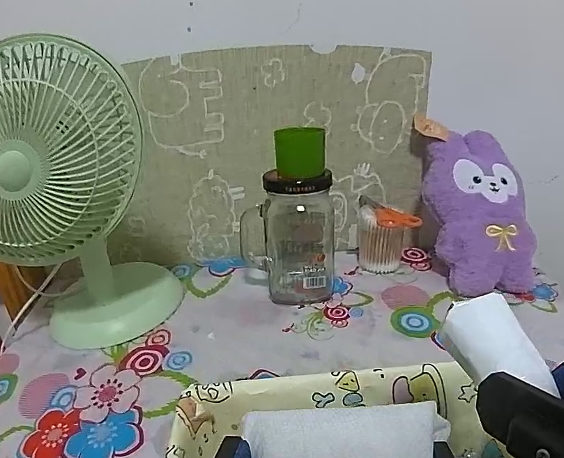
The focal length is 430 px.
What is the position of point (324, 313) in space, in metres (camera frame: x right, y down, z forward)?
(0.046, 0.090, 0.453)

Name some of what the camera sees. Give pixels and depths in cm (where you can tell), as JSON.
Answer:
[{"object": "green desk fan", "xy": [35, 178], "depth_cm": 31.3}, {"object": "floral tablecloth", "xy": [217, 332], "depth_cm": 43.2}, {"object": "yellow cartoon-print fabric box", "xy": [300, 391], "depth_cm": 21.0}, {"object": "glass jar mug", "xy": [300, 241]}, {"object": "purple plush rabbit", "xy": [485, 213], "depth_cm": 46.4}]

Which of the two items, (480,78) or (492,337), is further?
(480,78)

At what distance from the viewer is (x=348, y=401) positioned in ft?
0.696

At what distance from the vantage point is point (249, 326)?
0.437 m

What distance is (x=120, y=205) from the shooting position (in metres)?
0.375

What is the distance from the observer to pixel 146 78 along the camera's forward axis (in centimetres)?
51.2

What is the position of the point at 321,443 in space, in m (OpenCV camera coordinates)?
(0.009, 0.054, 0.099)

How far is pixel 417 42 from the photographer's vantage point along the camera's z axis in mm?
510

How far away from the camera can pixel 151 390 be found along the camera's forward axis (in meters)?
0.352

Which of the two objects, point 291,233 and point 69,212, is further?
point 291,233

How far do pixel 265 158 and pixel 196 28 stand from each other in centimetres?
19.8

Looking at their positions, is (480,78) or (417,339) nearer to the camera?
(417,339)

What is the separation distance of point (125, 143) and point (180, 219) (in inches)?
9.59

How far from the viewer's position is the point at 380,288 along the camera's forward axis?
0.491 meters

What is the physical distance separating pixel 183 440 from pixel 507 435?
0.485 feet

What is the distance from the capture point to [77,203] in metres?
0.338

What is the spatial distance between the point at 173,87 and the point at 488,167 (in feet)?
1.323
